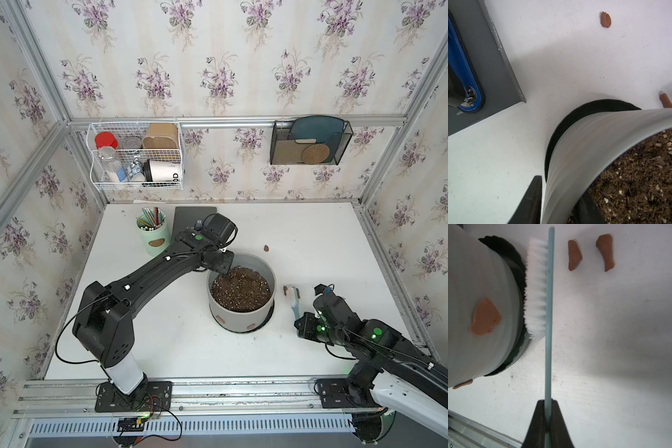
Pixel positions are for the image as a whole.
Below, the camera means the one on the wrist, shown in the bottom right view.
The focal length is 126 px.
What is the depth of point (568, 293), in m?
0.167
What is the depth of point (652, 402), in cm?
13.0
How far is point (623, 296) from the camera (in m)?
0.139
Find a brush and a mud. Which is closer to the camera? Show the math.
Brush: pixel (549, 340), depth ≈ 7.8 cm
Mud: pixel (485, 318), depth ≈ 13.9 cm
Compare the depths: 7.8 < 13.9
Answer: brush
